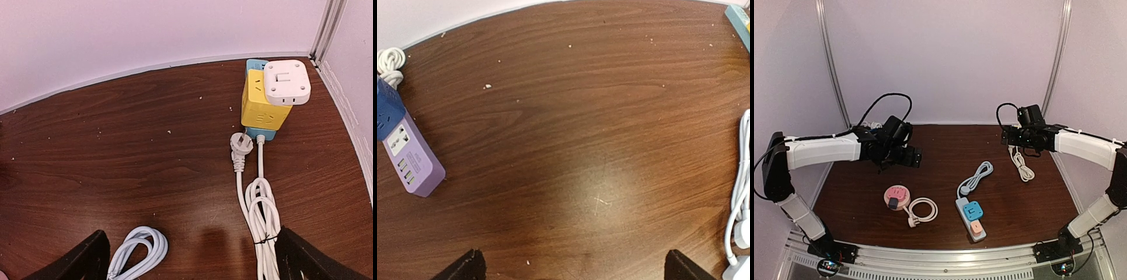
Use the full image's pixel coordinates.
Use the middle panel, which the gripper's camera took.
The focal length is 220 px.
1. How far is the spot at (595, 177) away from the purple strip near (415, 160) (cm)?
22.1
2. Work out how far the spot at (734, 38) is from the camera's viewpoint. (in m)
0.351
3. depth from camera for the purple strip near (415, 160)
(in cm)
22.4
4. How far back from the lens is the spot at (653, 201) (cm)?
23.3
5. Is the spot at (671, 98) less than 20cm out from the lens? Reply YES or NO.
NO.
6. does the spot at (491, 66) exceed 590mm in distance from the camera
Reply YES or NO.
NO.
